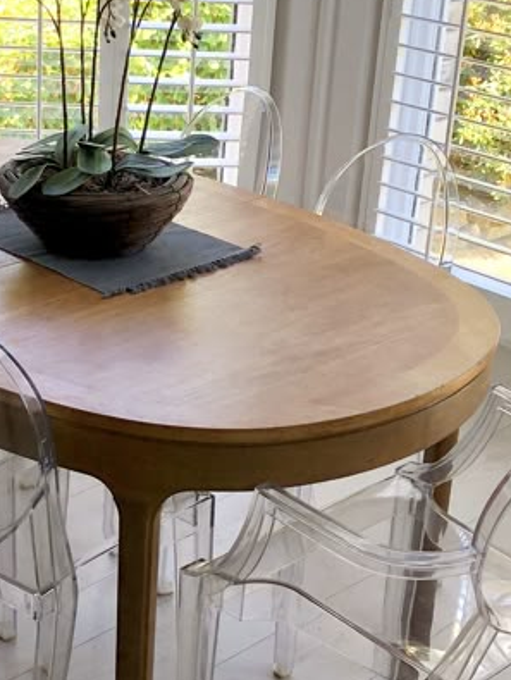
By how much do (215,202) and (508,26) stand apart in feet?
3.33

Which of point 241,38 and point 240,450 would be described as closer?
point 240,450

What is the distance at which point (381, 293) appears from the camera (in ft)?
6.99

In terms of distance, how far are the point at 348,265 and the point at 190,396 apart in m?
0.59

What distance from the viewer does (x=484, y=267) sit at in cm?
332

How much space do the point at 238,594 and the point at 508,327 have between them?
3.77 feet

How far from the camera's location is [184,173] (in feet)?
6.97

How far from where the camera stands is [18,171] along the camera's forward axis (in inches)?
83.1

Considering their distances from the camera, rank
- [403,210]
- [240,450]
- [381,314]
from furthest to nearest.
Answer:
1. [403,210]
2. [381,314]
3. [240,450]

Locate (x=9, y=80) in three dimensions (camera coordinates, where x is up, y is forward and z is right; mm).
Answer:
(718, 3611, -680)

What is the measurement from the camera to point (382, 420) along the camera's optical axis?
1752 millimetres

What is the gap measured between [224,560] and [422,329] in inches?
17.7

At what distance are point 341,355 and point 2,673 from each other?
2.86 ft

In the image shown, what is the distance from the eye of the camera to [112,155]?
6.86 ft

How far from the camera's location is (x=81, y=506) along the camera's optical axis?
2.81 metres

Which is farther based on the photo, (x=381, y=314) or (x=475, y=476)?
(x=475, y=476)

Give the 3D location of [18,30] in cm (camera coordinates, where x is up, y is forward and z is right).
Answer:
(85, 356, -65)

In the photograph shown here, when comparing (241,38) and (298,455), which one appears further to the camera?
(241,38)

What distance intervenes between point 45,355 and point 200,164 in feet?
5.80

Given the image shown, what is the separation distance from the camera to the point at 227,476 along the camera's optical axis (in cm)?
168

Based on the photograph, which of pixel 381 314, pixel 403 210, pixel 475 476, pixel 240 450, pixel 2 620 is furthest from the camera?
pixel 403 210

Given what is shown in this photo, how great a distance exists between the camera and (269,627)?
2.49 metres

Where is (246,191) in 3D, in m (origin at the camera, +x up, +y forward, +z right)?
(0.29, 2.63, -0.02)
